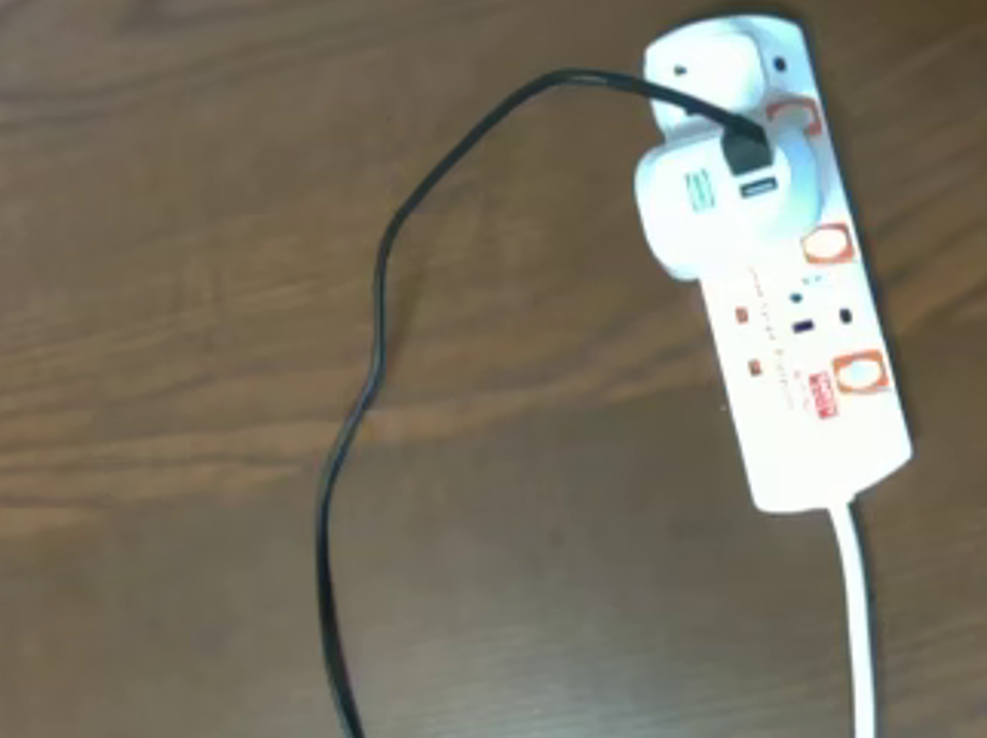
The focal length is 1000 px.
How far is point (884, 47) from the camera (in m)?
0.425
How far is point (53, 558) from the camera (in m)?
0.490
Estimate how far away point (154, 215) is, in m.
0.489
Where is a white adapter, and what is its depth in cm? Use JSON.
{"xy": [749, 231], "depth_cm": 37.5}
